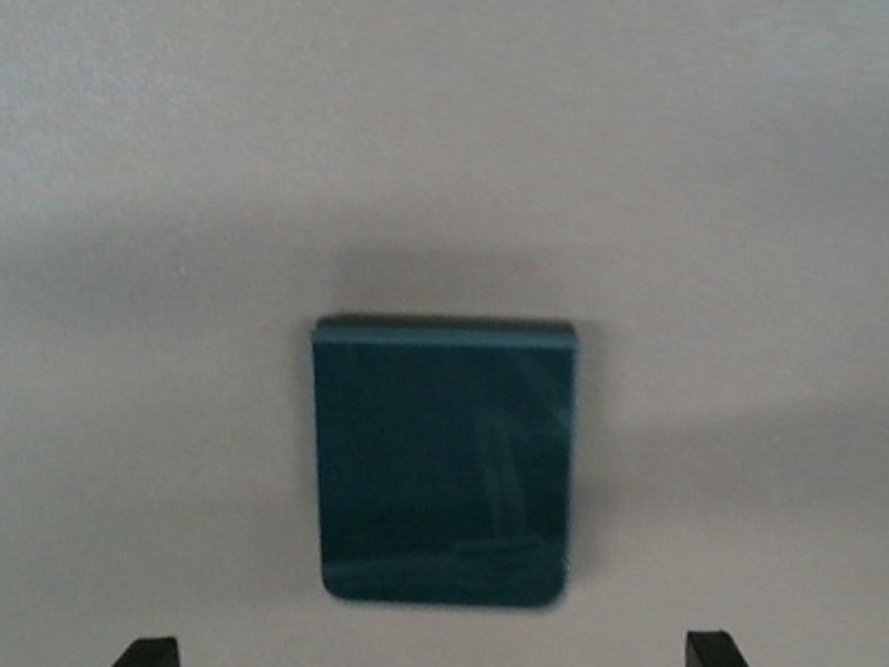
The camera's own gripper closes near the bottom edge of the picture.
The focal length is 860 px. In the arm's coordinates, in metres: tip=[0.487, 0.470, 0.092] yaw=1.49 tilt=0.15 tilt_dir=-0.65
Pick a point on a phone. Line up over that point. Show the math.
Phone: pixel (444, 459)
Going straight down, the gripper lands at: (469, 494)
Offset right in the image ≈ -0.007 m
Offset up in the image ≈ 0.009 m
Image right, in the arm's axes = (cos(yaw), sin(yaw)) = (cos(1.49), sin(1.49)) = (0.081, 0.997)
Image up, in the arm's axes = (-sin(yaw), cos(yaw)) = (-0.997, 0.081)
Move = offset right × image right + offset up × image up = -0.007 × (0.081, 0.997) + 0.009 × (-0.997, 0.081) = (-0.010, -0.006) m
Target = tip + move = (0.487, 0.470) + (-0.010, -0.006) = (0.477, 0.464) m
Length of the move = √((-0.010)² + (-0.006)²) = 0.012 m
Lined up before the move (within 0.02 m)? 0.012 < 0.02, so yes
